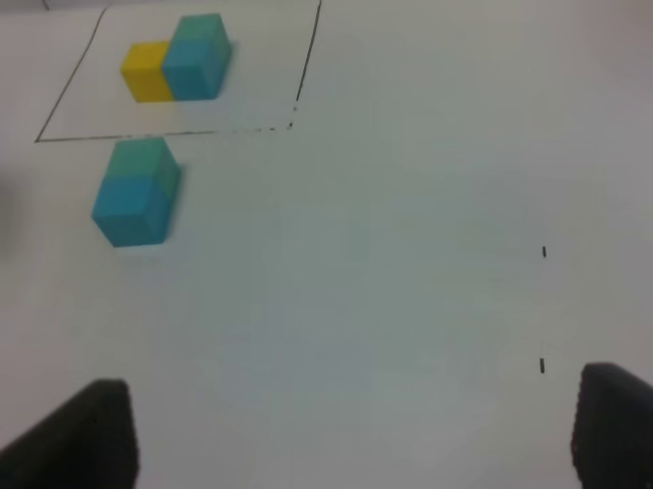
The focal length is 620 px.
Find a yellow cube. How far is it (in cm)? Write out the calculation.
Location: (141, 71)
Opposite edges: (143, 42), (148, 101)
Apparent span = sqrt((148 - 143)**2 + (101 - 42)**2) = 59 px
Physical span ~ 5.5 cm
Distance = focal length * physical span / apparent span = 620 * 5.5 / 59 = 57.8 cm
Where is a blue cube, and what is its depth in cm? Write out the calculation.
Location: (196, 61)
Opposite edges: (168, 47), (226, 67)
Apparent span = sqrt((226 - 168)**2 + (67 - 47)**2) = 61 px
Physical span ~ 5.8 cm
Distance = focal length * physical span / apparent span = 620 * 5.8 / 61 = 59.0 cm
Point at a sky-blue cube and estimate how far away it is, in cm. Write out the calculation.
Location: (133, 206)
Opposite edges: (92, 211), (169, 211)
Apparent span = 169 - 92 = 77 px
Physical span ~ 6.0 cm
Distance = focal length * physical span / apparent span = 620 * 6.0 / 77 = 48.3 cm
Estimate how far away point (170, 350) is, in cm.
43.1
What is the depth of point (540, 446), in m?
0.356
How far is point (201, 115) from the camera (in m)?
0.583
